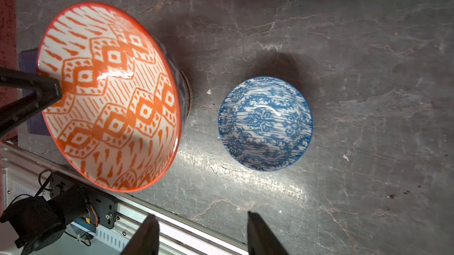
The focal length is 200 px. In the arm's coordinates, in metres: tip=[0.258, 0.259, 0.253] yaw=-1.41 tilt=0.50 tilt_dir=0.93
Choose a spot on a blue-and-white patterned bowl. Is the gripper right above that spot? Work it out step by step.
Blue-and-white patterned bowl: pixel (265, 122)
Spot straight below the gripper: (253, 132)
Offset right in the image ≈ 0.018 m
Offset up in the image ≈ 0.015 m
Image right, in the arm's axes = (cos(yaw), sin(yaw)) = (cos(-1.41), sin(-1.41)) = (0.160, -0.987)
Image up, in the arm's axes = (-sin(yaw), cos(yaw)) = (0.987, 0.160)
Move = offset right × image right + offset up × image up = 0.018 × (0.160, -0.987) + 0.015 × (0.987, 0.160) = (0.018, -0.015) m
Target = tip + move = (0.258, 0.259) + (0.018, -0.015) = (0.276, 0.244) m
Distance to move = √(0.018² + (-0.015)²) = 0.023 m
Lined up (within 0.02 m)? 0.023 ≥ 0.02, so no
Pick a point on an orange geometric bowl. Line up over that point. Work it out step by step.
Orange geometric bowl: pixel (114, 121)
Spot straight below the gripper: (253, 132)
Offset right in the image ≈ -0.105 m
Offset up in the image ≈ 0.034 m
Image right, in the arm's axes = (cos(yaw), sin(yaw)) = (cos(-1.41), sin(-1.41)) = (0.160, -0.987)
Image up, in the arm's axes = (-sin(yaw), cos(yaw)) = (0.987, 0.160)
Move = offset right × image right + offset up × image up = -0.105 × (0.160, -0.987) + 0.034 × (0.987, 0.160) = (0.017, 0.109) m
Target = tip + move = (0.258, 0.259) + (0.017, 0.109) = (0.275, 0.368) m
Distance to move = √(0.017² + 0.109²) = 0.110 m
Already lined up (within 0.02 m)? 0.110 ≥ 0.02, so no
